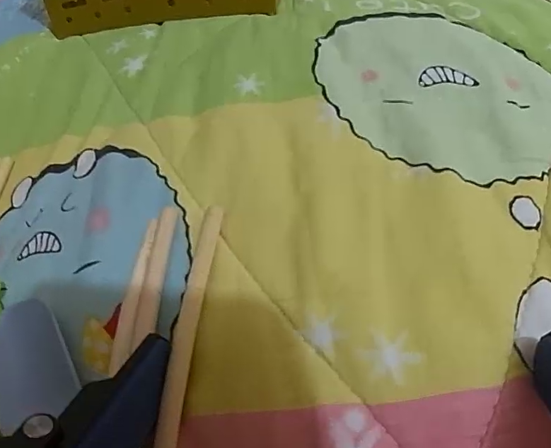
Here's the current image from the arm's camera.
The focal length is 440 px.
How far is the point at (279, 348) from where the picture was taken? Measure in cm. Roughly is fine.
11 cm
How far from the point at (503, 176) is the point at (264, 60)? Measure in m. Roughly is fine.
0.11 m
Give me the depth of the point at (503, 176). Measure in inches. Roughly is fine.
5 in
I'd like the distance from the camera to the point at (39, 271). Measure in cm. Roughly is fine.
14 cm
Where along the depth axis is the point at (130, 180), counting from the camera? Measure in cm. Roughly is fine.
15 cm
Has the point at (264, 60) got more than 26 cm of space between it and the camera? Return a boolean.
false
